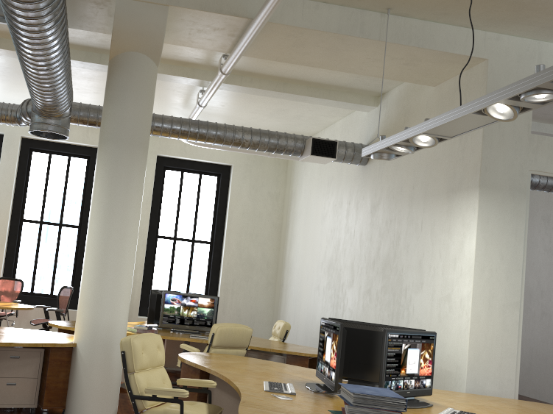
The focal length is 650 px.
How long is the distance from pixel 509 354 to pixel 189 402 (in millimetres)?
3573

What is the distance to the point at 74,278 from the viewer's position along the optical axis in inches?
501

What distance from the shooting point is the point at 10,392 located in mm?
5958

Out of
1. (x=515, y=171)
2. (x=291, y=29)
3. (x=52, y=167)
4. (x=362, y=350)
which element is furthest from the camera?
(x=52, y=167)

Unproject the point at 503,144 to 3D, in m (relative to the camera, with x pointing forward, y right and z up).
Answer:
(7.25, 2.33, 0.65)

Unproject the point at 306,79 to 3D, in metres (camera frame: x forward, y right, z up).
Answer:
(9.31, 0.40, 1.78)

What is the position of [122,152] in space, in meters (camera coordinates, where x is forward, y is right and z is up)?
(6.38, -1.53, 0.55)

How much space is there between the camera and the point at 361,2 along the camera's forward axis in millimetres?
6788

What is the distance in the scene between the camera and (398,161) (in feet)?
29.4

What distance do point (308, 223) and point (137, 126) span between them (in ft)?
19.9

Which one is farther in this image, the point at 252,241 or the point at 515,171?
the point at 252,241

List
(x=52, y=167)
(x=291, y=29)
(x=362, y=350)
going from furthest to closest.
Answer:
(x=52, y=167), (x=291, y=29), (x=362, y=350)

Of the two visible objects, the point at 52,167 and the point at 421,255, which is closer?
the point at 421,255

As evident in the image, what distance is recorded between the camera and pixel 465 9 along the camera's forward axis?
6.84 m

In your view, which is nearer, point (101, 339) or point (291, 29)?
point (101, 339)

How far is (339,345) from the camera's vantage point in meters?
4.92

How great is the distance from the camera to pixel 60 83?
6.69 meters

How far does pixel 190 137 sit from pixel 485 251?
166 inches

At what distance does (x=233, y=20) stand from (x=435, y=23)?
2.14m

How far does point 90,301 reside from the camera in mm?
6193

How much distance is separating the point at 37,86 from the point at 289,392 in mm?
4106

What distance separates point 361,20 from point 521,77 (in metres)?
1.85

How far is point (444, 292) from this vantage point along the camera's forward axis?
7.48m
